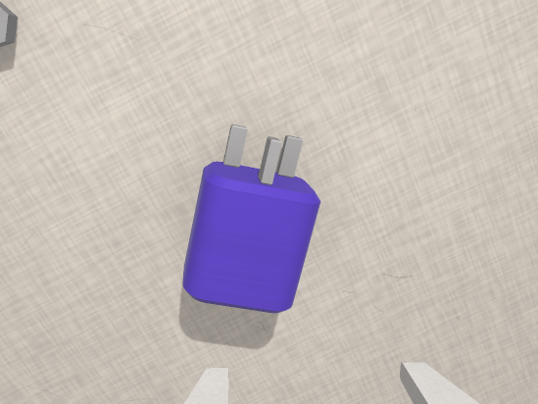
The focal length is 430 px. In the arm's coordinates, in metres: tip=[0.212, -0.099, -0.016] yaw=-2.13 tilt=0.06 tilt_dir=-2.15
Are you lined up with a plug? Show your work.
Plug: at (251, 228)
Going straight down, the gripper lands at: (270, 257)
Offset right in the picture ≈ -0.007 m
Offset up in the picture ≈ 0.011 m
Picture right, in the arm's axes = (cos(yaw), sin(yaw)) = (cos(-2.13), sin(-2.13)) = (-0.531, -0.848)
Picture up, in the arm's axes = (-sin(yaw), cos(yaw)) = (0.848, -0.531)
Move = offset right × picture right + offset up × picture up = -0.007 × (-0.531, -0.848) + 0.011 × (0.848, -0.531) = (0.013, 0.000) m
New position = tip + move = (0.212, -0.099) + (0.013, 0.000) = (0.225, -0.099) m
Distance to move = √(0.013² + 0.000²) = 0.013 m
Lined up (within 0.02 m)? 0.013 < 0.02, so yes
